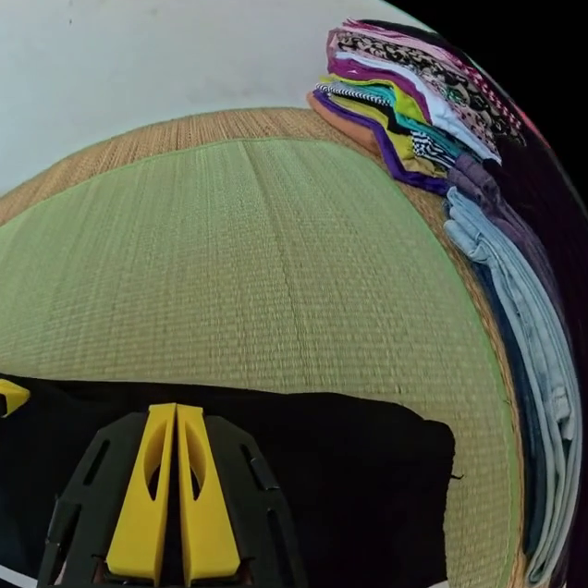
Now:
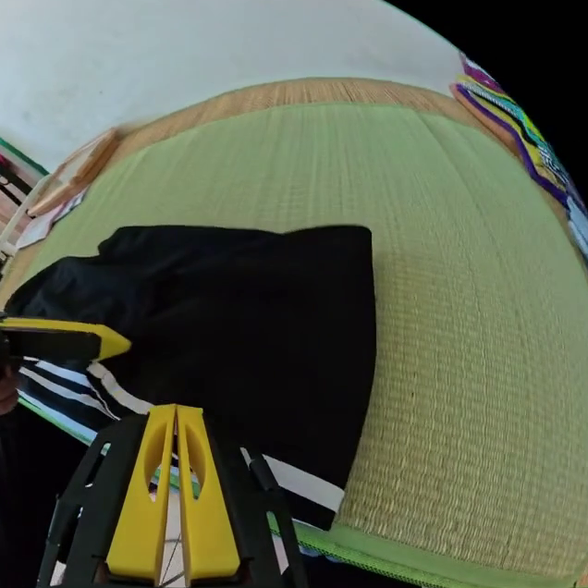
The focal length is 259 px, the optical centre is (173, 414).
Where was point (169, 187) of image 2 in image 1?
out of view
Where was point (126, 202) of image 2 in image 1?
out of view
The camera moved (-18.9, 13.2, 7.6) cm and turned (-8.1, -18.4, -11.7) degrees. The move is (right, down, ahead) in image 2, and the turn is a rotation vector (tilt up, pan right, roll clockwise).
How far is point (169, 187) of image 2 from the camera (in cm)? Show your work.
Match in image 1: out of view, so can't triangulate
Depth by eye ≈ 47.3 cm
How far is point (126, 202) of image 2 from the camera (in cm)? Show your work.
Match in image 1: out of view, so can't triangulate
Depth by eye ≈ 56.1 cm
